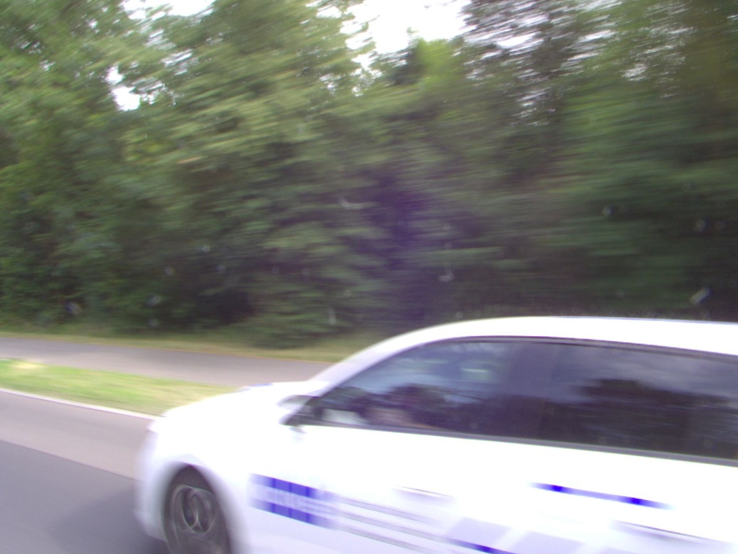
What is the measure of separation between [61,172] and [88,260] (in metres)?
4.02

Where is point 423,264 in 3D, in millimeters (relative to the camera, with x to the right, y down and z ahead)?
(1301, -267, 12691)

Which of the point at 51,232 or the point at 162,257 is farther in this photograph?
the point at 51,232

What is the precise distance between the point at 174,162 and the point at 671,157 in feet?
33.9

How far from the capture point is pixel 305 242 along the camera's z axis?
13404 millimetres

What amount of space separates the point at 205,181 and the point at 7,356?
22.2 ft

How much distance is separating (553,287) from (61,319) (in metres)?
23.3

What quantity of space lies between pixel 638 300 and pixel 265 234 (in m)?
8.94

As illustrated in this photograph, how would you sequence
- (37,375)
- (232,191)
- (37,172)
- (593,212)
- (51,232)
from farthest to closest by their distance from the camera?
(51,232)
(37,172)
(232,191)
(37,375)
(593,212)

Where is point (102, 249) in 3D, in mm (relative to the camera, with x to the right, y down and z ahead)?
(-8875, -871, 18852)

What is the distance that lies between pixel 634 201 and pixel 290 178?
26.7 ft

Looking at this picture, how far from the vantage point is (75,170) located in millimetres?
22754

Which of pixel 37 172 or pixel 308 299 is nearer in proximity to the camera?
pixel 308 299

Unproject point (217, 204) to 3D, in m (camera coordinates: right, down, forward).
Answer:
(-3.75, -1.73, 13.87)

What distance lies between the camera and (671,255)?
925 centimetres

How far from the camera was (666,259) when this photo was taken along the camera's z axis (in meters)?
9.21

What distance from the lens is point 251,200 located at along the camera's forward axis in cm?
1369

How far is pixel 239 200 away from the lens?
14.2 meters

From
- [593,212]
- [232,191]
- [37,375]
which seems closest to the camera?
[593,212]

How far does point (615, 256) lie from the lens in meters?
9.43

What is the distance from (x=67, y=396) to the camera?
9.07m

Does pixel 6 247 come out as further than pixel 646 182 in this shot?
Yes

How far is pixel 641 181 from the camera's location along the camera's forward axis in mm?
10296
